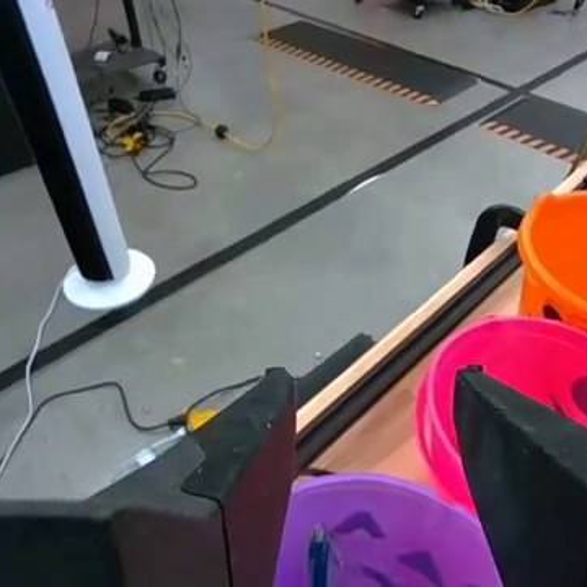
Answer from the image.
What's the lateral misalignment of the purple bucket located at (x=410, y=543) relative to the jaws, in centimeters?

right by 3.3 cm

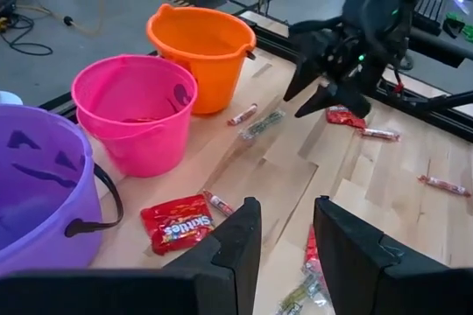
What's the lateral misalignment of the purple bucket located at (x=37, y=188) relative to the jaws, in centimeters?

left by 27.4 cm

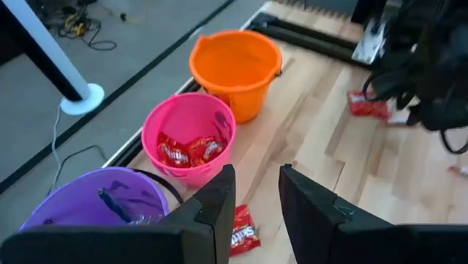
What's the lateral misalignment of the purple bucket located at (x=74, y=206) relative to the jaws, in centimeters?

left by 23.0 cm

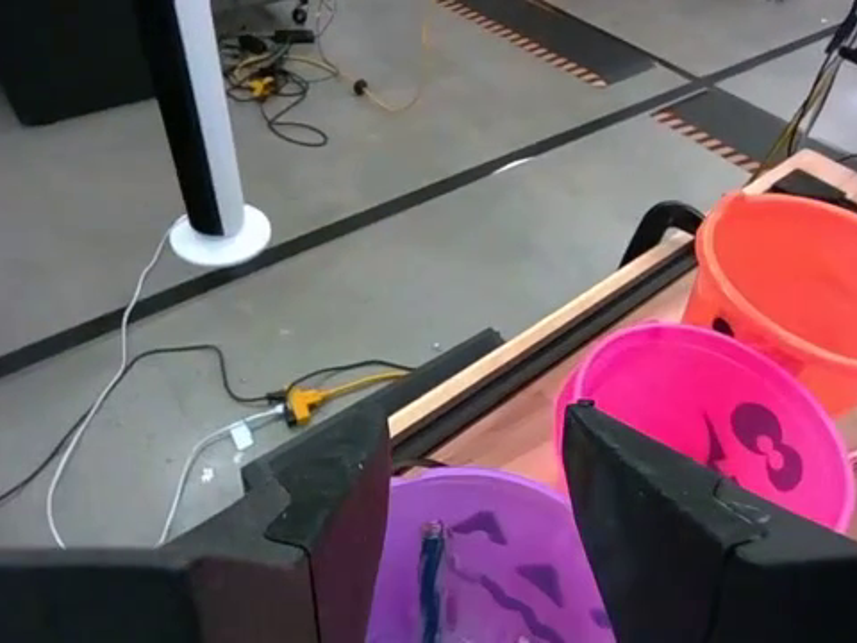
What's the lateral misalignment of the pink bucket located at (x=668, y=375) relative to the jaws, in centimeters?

right by 14.5 cm

